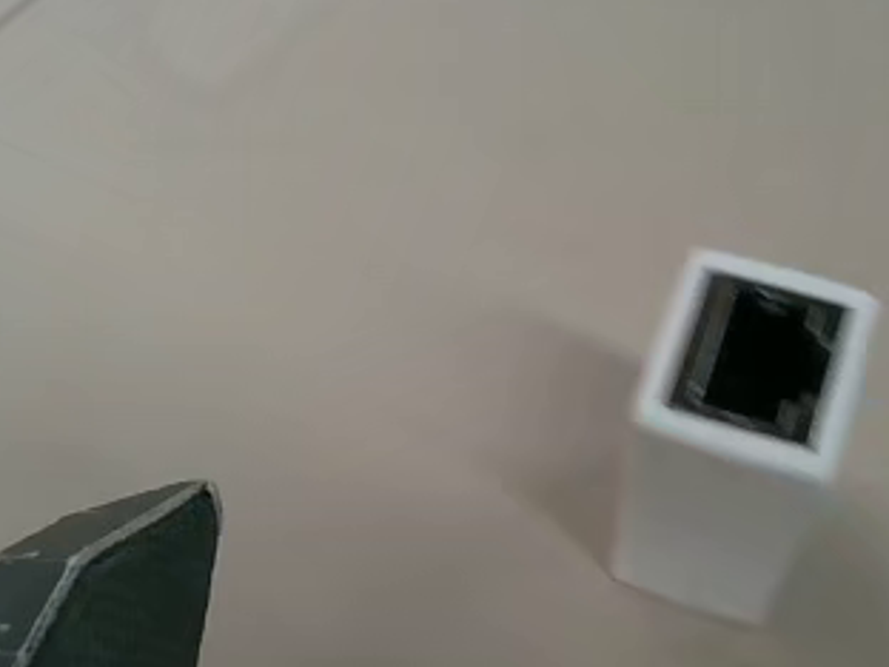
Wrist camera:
Give me the width of the white coupler, please.
Answer:
about 2.0 cm
